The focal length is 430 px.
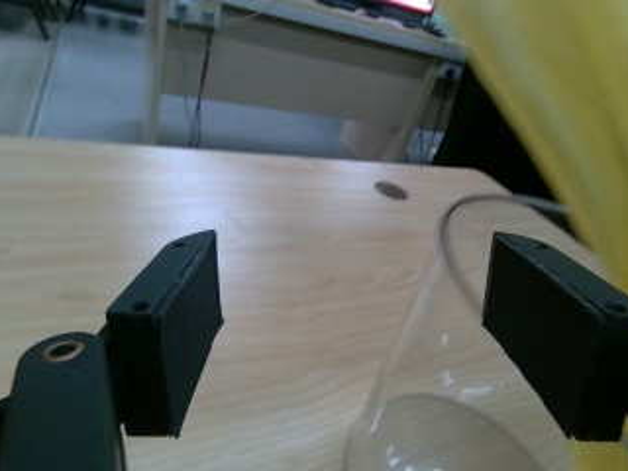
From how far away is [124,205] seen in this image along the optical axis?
0.393 metres

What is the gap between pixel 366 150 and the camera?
7.525 ft

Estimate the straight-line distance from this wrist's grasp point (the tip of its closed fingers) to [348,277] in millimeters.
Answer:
283

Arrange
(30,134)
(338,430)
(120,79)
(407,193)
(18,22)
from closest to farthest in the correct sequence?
(338,430) < (407,193) < (30,134) < (120,79) < (18,22)

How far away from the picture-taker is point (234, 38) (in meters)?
1.504

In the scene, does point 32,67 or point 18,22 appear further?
point 18,22

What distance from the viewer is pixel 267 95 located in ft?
5.470

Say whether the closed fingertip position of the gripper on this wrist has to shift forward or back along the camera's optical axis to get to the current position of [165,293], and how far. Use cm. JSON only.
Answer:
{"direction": "back", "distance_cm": 4.2}

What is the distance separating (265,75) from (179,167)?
4.130 ft

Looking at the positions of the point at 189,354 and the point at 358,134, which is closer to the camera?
the point at 189,354

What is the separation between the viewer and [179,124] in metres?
1.711

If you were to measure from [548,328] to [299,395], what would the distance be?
0.226m

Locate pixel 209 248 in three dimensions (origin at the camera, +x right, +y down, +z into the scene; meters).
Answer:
(-0.022, 0.003, 0.090)

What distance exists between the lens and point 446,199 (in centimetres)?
61.2

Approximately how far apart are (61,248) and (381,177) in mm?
416

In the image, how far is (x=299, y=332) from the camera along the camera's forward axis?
32.2 cm

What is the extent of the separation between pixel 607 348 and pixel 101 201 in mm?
406

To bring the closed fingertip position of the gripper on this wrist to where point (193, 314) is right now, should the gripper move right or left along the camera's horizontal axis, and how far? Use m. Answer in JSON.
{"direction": "left", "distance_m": 0.033}

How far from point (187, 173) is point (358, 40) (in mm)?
1405

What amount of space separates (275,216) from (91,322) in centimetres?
21.4

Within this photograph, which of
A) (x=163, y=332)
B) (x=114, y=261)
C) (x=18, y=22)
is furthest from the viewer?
(x=18, y=22)

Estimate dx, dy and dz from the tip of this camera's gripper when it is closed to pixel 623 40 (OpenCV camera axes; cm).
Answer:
(9.2, -7.2, 2.6)

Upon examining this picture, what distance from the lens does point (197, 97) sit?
158.9 cm

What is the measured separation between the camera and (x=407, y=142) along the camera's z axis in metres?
2.044

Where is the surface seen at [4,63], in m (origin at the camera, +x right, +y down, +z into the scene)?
(-1.566, -0.870, 2.147)

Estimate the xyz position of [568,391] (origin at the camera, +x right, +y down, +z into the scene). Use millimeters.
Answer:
(41, 25, 69)

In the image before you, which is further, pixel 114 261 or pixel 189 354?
pixel 114 261
